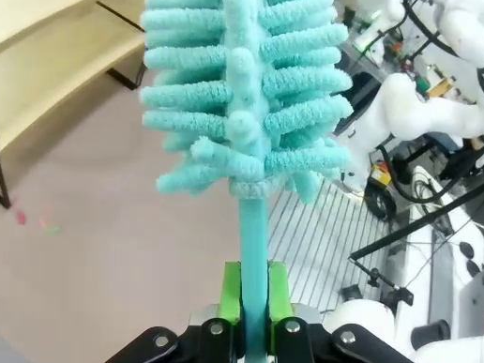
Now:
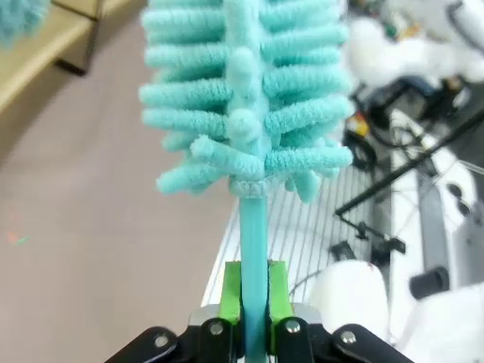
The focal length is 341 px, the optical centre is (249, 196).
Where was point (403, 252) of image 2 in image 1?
[410, 304]
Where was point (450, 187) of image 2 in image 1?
[462, 246]
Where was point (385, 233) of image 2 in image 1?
[395, 283]
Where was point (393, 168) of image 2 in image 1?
[411, 220]
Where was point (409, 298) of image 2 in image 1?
[409, 347]
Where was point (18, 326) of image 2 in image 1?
[34, 312]
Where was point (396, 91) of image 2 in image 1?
[421, 146]
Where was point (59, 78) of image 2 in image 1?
[110, 87]
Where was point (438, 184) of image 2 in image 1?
[451, 241]
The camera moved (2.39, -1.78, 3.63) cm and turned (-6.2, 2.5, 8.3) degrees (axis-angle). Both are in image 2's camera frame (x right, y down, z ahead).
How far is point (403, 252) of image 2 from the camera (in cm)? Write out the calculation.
In image 1: (410, 304)
Lens distortion: too large to triangulate
Depth by eye ≈ 94.7 cm
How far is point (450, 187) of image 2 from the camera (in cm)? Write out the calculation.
In image 1: (462, 246)
Lens distortion: too large to triangulate
Depth by eye ≈ 127.2 cm
